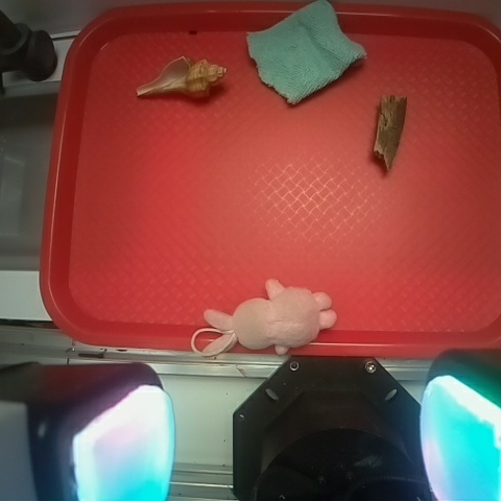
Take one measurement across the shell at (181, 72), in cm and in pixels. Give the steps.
True size ≈ 2.8 cm
Opposite edges: (181, 92), (182, 57)
Size in pixels = √((182 − 181)² + (92 − 57)²) = 35 px
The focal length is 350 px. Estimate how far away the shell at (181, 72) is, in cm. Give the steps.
Distance = focal length × true size / size in pixels = 350 × 2.8 / 35 = 28.0 cm
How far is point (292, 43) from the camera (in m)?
0.298
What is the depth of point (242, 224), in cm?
29.7
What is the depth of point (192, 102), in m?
0.309
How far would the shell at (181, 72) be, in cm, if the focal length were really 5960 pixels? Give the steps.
Distance = focal length × true size / size in pixels = 5960 × 2.8 / 35 = 476.8 cm
